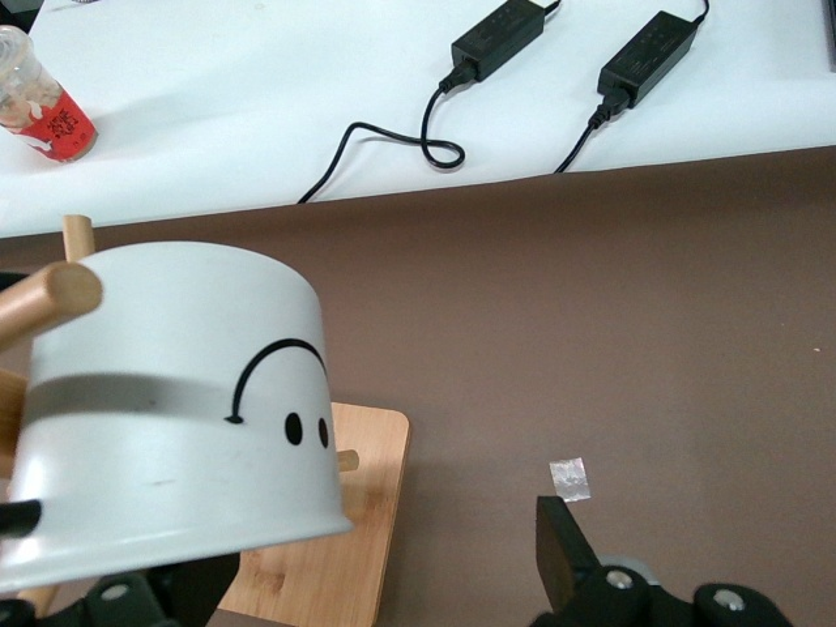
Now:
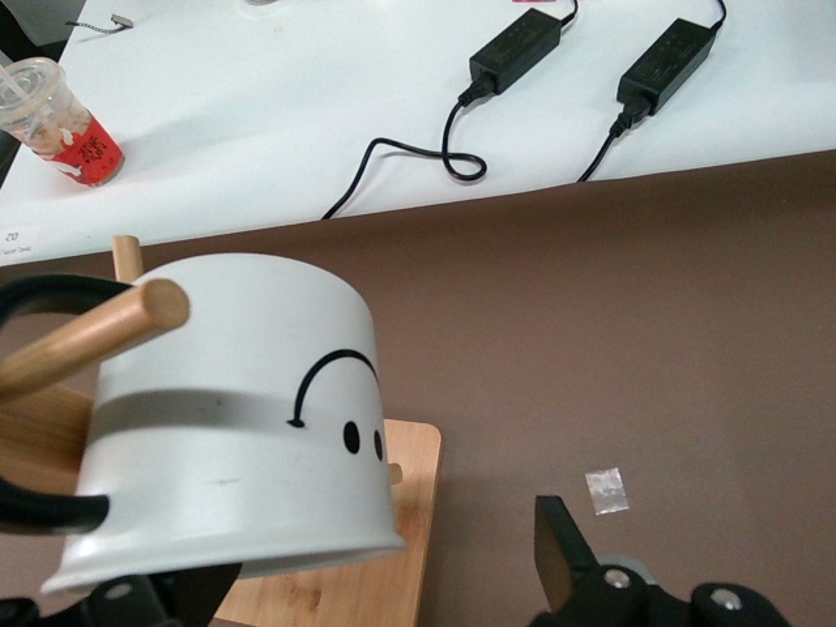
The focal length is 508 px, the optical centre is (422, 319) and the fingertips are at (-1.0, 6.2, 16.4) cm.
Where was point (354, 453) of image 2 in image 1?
[296, 445]
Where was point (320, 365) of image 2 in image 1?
[262, 355]
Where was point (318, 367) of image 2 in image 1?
[259, 357]
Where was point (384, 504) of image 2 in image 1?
[330, 493]
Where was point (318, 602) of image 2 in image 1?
[281, 585]
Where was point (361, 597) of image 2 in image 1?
[324, 581]
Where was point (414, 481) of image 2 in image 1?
[380, 467]
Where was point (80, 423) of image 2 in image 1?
[14, 405]
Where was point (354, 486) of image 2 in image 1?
[297, 477]
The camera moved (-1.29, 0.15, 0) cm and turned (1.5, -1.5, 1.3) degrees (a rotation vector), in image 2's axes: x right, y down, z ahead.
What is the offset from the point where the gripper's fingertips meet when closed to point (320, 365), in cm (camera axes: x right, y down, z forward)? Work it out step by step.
Match in image 1: (262, 355)
Lens distortion: small
Without the rotation = (262, 355) rotated by (-1.5, 1.5, -1.3) degrees = (277, 372)
Disparity in x = 277 - 320 = -43 px
Pixels from centre = 277 - 422 = -145 px
Depth = (focal length · move right - pixels from centre · move ahead) / disparity = (508 · (-1.29) - (-145) · 0) / (-43) = (-655.32 - 0) / (-43) = -655.32 / (-43) = 15.2 cm
Right of the camera = (x - centre x) · depth / focal length = (320 - 422) · 15.2 / 508 = -3.1 cm
Down from the camera = (y - centre y) · depth / focal length = (365 - 319) · 15.2 / 508 = 1.4 cm
From the fingertips = (right, down, depth) - fingertips = (-3.1, 1.4, 15.2) - (-1.0, 6.2, 16.4) = (-2.1, -4.8, -1.2) cm
Would the fingertips close on that exact spot? no
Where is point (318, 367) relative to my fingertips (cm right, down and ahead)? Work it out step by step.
Match in image 1: (259, 357)
Lens distortion: small
Without the rotation = (259, 357) rotated by (-1.5, 1.5, -1.3) degrees = (274, 374)
Disparity in x = 274 - 318 = -44 px
Pixels from centre = 274 - 422 = -148 px
Depth = (focal length · move right - pixels from centre · move ahead) / disparity = (508 · (-1.29) - (-148) · 0) / (-44) = (-655.32 - 0) / (-44) = -655.32 / (-44) = 14.9 cm
Right of the camera = (x - centre x) · depth / focal length = (318 - 422) · 14.9 / 508 = -3.1 cm
Down from the camera = (y - centre y) · depth / focal length = (367 - 319) · 14.9 / 508 = 1.4 cm
From the fingertips = (right, down, depth) - fingertips = (-3.1, 1.4, 14.9) - (-1.0, 6.2, 16.4) = (-2.1, -4.8, -1.5) cm
Would the fingertips close on that exact spot? no
